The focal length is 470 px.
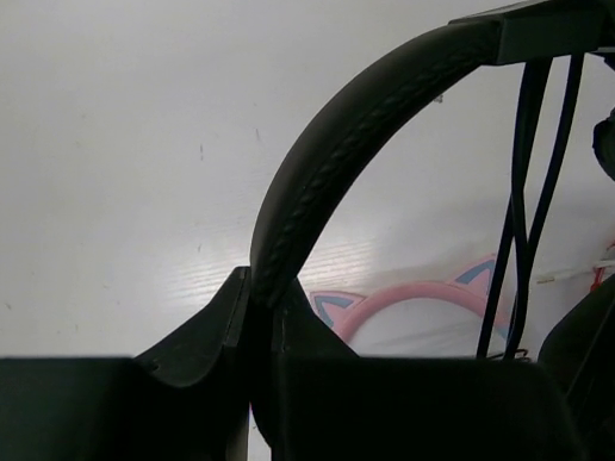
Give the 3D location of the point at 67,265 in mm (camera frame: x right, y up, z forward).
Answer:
(-270, -39, 511)

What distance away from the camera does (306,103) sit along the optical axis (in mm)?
483

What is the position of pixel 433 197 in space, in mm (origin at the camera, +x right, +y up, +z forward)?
(120, 32, 453)

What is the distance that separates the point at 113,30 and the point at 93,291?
302 millimetres

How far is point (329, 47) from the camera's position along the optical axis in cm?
48.5

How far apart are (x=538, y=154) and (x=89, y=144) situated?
470 millimetres

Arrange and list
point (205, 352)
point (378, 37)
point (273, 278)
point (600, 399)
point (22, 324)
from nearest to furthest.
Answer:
point (205, 352), point (273, 278), point (600, 399), point (378, 37), point (22, 324)

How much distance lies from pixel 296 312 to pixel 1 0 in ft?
2.207

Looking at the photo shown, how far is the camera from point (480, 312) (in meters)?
0.407

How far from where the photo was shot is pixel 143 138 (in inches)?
20.11

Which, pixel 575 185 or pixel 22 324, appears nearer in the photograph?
pixel 575 185

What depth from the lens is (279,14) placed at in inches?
19.59

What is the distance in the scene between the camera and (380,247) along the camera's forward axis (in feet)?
1.499

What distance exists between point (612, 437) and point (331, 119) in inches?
5.45

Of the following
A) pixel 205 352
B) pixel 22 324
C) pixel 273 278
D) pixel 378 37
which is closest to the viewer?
pixel 205 352

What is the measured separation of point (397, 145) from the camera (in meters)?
0.464

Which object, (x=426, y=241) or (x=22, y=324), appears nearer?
(x=426, y=241)

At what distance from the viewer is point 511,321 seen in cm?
40.4

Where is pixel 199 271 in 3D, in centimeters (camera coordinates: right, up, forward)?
(-11.3, -4.2, 48.5)

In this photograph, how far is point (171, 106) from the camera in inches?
20.03

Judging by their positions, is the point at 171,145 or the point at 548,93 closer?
the point at 548,93

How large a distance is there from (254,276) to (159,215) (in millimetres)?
417

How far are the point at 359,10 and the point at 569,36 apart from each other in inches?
16.47
